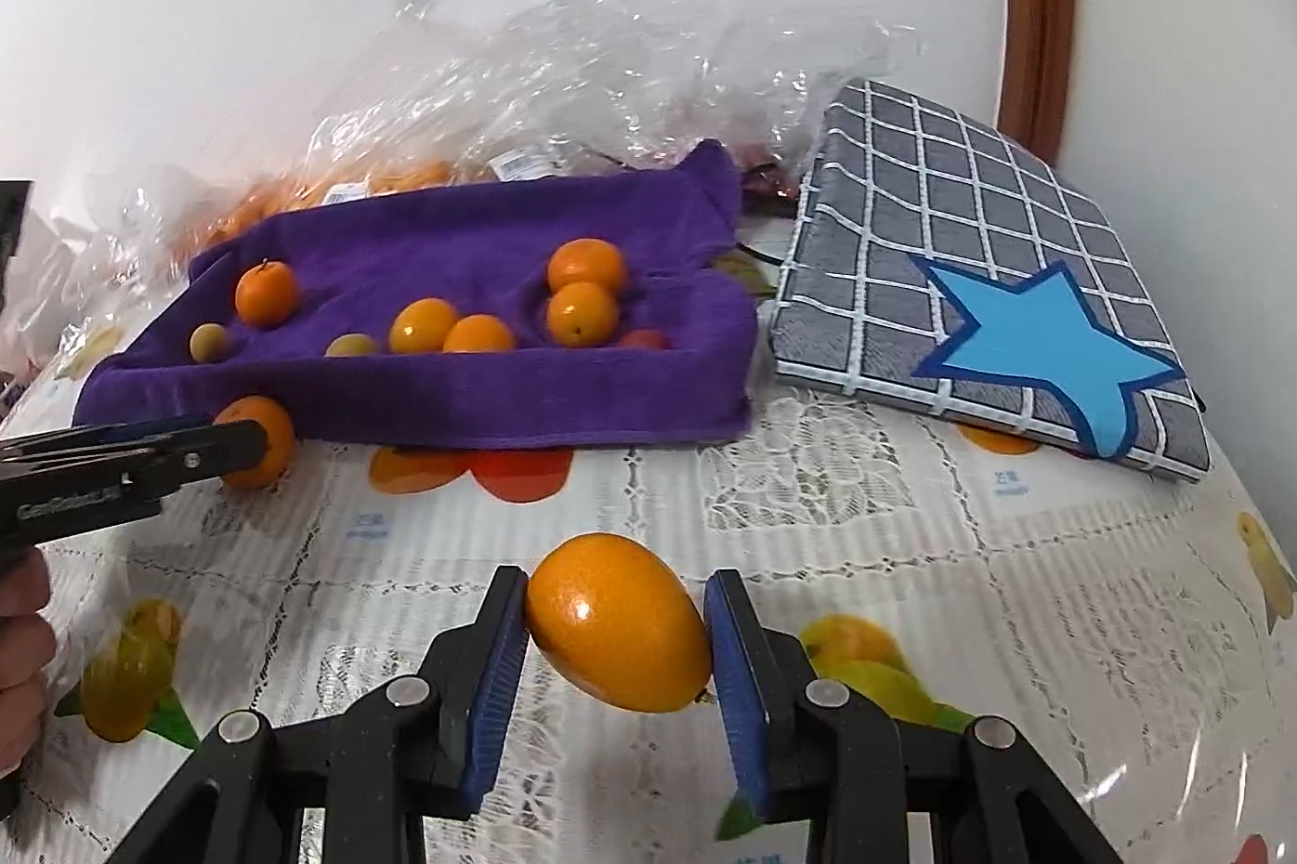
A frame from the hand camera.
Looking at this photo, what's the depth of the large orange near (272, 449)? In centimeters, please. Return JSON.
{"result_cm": 20.3}
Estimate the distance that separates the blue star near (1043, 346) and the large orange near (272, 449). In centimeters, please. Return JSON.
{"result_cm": 34.8}
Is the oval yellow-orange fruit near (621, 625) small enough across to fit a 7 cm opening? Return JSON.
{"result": true}
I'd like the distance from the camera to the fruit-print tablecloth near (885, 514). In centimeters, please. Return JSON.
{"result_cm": 18.5}
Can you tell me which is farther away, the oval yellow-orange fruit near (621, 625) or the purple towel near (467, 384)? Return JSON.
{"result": "purple towel"}
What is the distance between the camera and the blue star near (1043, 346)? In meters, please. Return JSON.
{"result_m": 0.216}
